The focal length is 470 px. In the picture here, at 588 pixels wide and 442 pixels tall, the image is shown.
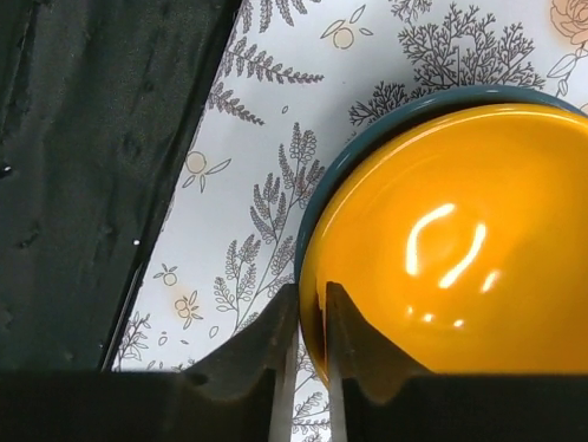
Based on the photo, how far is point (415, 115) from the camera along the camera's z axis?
0.142 meters

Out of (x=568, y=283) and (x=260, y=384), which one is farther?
(x=568, y=283)

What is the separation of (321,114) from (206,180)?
5.3 centimetres

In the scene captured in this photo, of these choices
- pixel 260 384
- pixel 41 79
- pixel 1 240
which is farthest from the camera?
pixel 1 240

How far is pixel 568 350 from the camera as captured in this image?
155 mm

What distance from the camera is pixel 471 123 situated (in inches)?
5.11

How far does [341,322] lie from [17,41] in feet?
0.517

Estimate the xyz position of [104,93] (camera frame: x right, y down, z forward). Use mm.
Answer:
(-72, -48, 180)

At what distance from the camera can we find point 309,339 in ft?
0.454

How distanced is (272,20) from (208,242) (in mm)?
90

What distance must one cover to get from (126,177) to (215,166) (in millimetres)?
37

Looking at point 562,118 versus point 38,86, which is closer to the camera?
point 562,118

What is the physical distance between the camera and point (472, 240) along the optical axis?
0.553ft

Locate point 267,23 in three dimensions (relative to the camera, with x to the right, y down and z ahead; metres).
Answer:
(-0.010, -0.072, 0.170)

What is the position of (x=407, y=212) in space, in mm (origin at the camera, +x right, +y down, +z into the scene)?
(41, -3, 164)

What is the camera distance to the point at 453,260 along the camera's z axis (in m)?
0.171

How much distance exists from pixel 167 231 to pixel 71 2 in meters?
0.090

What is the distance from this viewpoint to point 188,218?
192 millimetres

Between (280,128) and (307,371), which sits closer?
(280,128)

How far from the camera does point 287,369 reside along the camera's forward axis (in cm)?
10.6

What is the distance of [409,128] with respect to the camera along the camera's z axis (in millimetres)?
144

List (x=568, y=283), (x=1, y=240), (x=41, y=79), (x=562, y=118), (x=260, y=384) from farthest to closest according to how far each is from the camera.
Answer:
(x=1, y=240)
(x=41, y=79)
(x=568, y=283)
(x=562, y=118)
(x=260, y=384)

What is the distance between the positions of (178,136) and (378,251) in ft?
0.292
